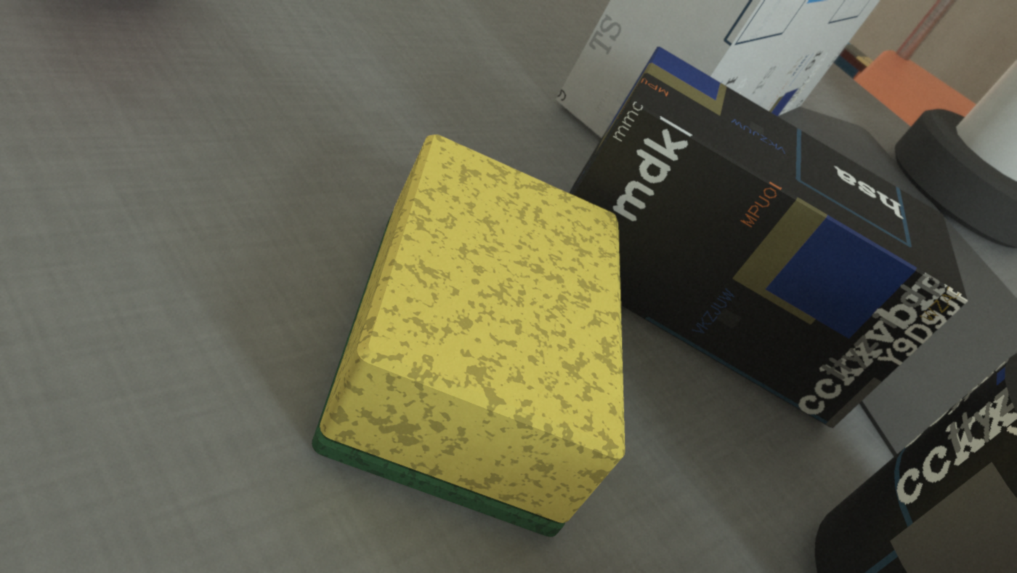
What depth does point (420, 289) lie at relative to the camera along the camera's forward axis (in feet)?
0.72

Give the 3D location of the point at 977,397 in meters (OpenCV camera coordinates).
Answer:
(0.124, 0.029, 0.230)

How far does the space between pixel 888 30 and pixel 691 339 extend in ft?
9.26

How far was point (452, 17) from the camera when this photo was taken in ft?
1.46

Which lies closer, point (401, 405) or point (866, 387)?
point (401, 405)

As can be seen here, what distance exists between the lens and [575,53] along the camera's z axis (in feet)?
1.58

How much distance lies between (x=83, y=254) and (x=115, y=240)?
10 millimetres

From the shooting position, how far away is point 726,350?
31.7cm

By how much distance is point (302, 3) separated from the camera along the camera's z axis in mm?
385

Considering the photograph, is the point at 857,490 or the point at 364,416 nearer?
the point at 364,416

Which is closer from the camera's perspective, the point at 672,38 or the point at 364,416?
the point at 364,416

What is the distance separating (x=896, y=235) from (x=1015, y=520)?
4.51 inches

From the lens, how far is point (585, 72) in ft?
1.34

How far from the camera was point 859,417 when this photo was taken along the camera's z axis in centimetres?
34.0

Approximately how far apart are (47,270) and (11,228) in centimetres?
1.7

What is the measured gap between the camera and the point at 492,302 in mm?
228

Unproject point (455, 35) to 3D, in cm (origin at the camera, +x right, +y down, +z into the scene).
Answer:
(-2.6, -12.3, 43.0)

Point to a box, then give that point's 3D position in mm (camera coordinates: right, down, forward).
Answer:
[766, 242], at (86, -15, 291)
